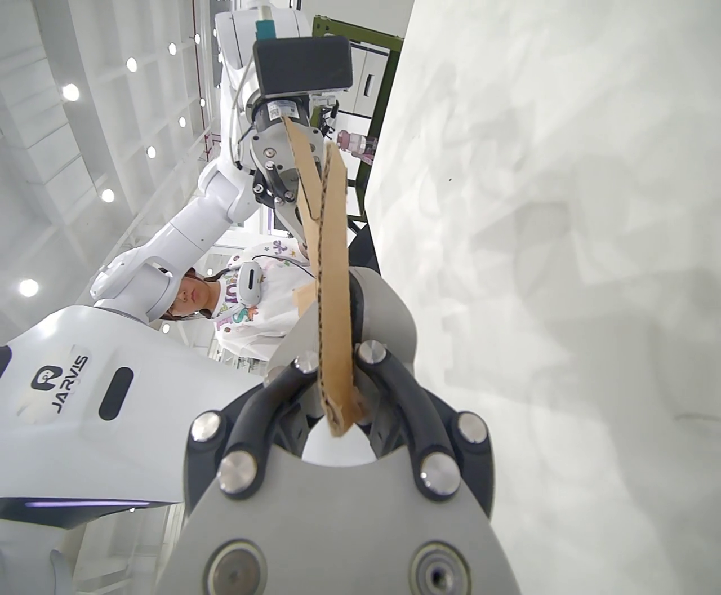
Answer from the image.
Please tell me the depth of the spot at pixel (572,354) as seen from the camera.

about 16.5 centimetres

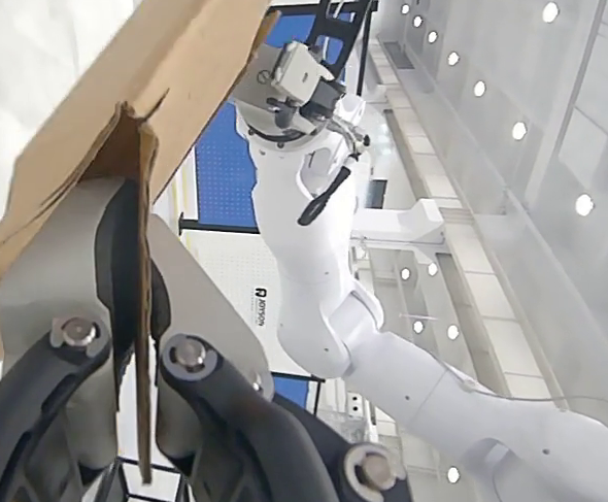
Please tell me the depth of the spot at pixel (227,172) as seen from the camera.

about 327.0 centimetres

